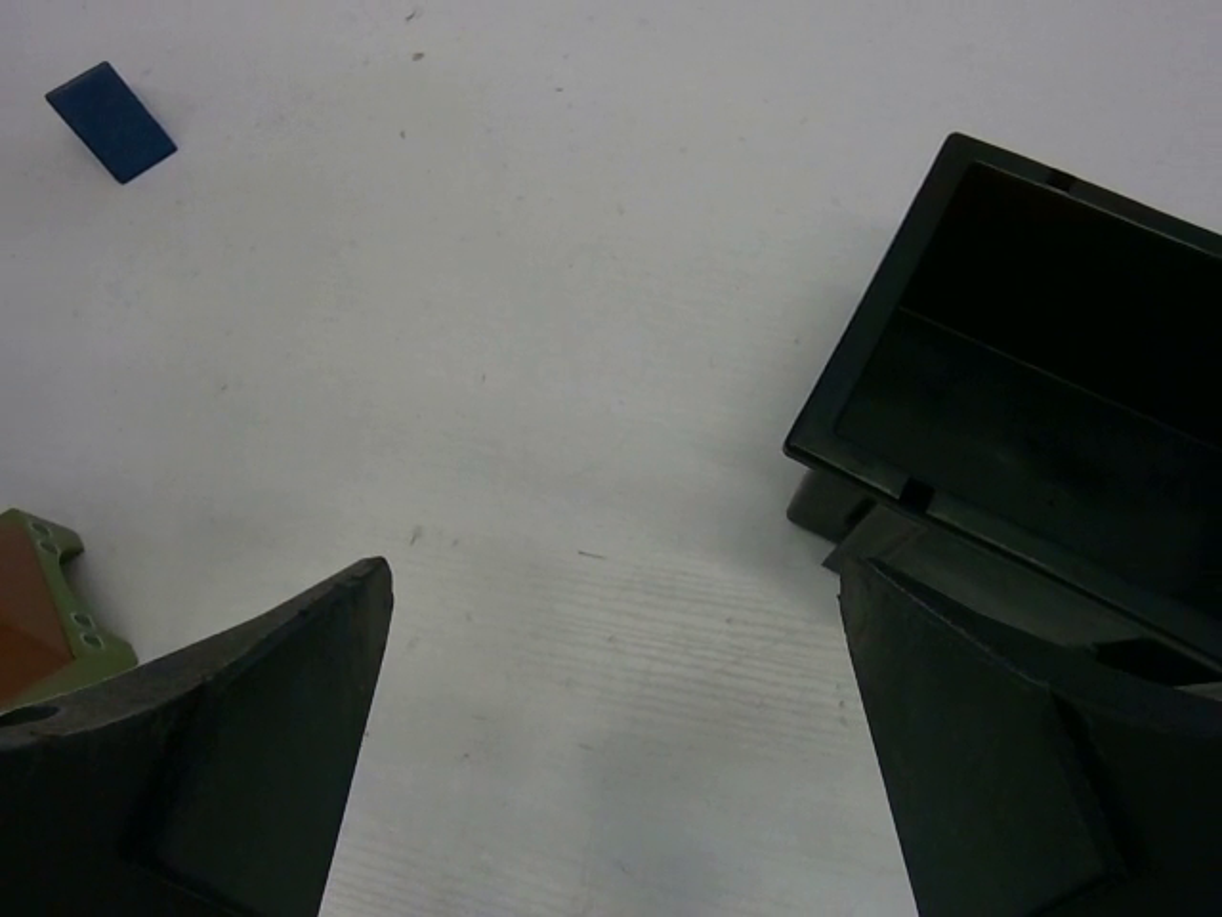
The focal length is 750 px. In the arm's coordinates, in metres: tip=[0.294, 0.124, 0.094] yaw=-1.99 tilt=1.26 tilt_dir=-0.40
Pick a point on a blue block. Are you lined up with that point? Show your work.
Blue block: at (104, 113)
Going straight down, the gripper lands at: (635, 644)
Gap right in the image ≈ -0.230 m
Gap up in the image ≈ 0.223 m
Image right, in the arm's axes = (cos(yaw), sin(yaw)) = (cos(-1.99), sin(-1.99)) = (-0.407, -0.913)
Image up, in the arm's axes = (-sin(yaw), cos(yaw)) = (0.913, -0.407)
Move = gap right · image right + gap up · image up = -0.230 · (-0.407, -0.913) + 0.223 · (0.913, -0.407) = (0.297, 0.119) m
Goal = tip + move = (0.294, 0.124) + (0.297, 0.119) = (0.591, 0.243) m
Distance to move = √(0.297² + 0.119²) = 0.320 m
Lined up (within 0.02 m)? 0.320 ≥ 0.02, so no
